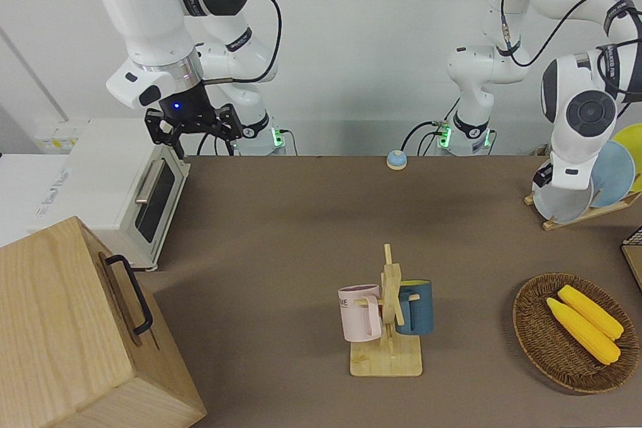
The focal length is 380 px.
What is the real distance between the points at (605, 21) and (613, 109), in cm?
23.1
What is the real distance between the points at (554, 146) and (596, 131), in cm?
12.0
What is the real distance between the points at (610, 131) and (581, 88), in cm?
8.2
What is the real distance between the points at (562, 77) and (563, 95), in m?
0.036
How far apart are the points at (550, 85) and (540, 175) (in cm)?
23.0
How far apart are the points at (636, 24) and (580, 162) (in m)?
0.239
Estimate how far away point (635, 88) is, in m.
0.627
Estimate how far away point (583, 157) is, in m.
0.701
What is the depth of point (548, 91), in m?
0.668
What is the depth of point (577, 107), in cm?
60.6
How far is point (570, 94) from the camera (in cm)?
62.2
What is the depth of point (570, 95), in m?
0.623
